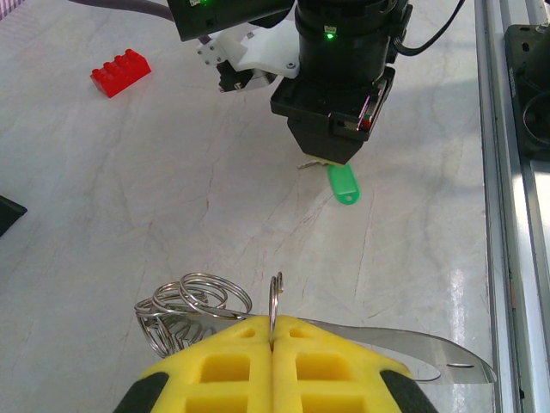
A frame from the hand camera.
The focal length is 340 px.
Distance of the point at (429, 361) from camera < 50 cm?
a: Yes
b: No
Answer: a
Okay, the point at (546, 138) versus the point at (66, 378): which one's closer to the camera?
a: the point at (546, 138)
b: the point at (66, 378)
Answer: b
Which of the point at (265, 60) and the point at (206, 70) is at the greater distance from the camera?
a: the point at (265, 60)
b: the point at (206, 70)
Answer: b
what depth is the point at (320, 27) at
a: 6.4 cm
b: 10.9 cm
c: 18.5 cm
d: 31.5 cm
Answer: c
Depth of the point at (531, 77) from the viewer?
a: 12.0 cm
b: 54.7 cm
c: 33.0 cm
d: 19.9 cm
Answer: c
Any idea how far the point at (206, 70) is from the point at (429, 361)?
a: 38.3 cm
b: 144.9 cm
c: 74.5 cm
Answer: a
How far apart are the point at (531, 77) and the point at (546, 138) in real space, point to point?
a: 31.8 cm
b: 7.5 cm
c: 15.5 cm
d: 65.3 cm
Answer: b
